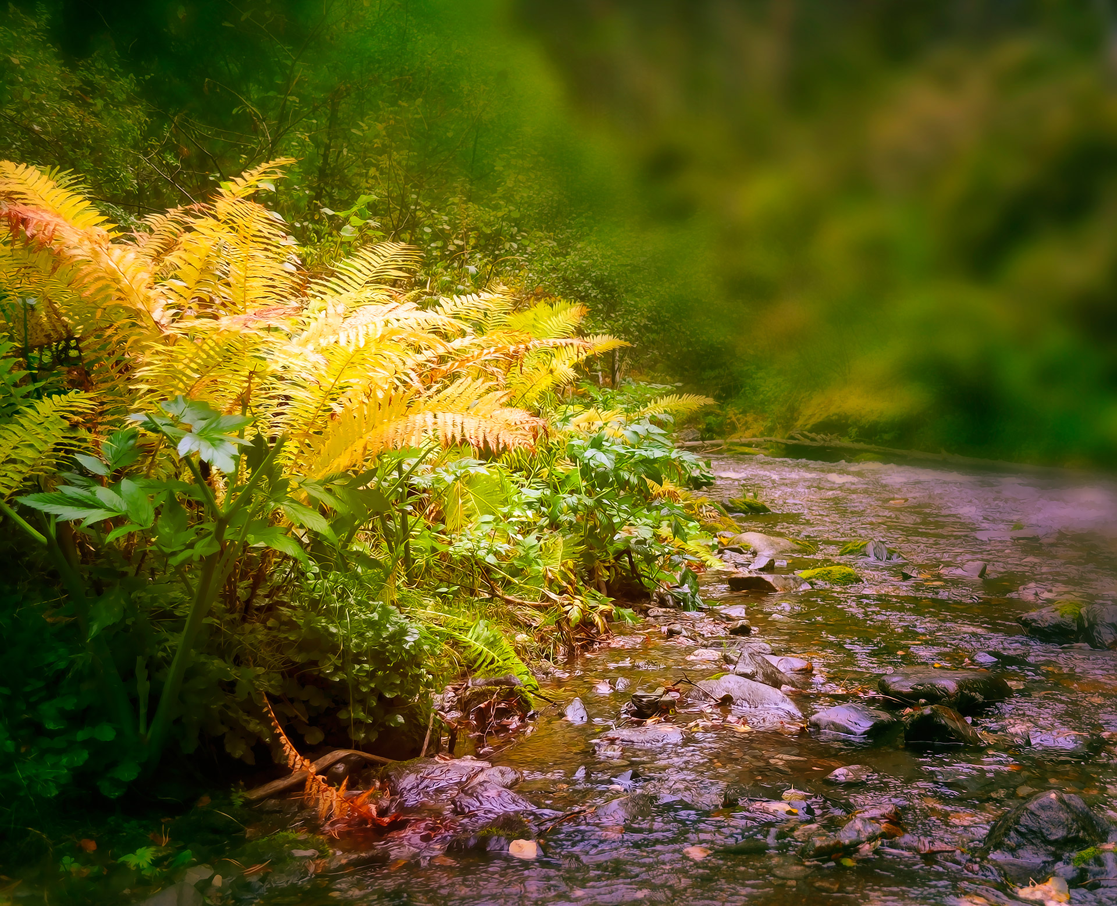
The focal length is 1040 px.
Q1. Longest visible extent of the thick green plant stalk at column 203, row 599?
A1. It's 0.8 m long.

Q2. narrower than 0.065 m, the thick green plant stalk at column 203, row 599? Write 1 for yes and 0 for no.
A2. 1

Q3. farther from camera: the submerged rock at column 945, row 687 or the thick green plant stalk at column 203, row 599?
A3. The submerged rock is further away.

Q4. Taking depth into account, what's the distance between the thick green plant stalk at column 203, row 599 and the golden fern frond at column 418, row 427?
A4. 0.6 m or so.

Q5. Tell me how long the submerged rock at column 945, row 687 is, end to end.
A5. It's 0.4 m long.

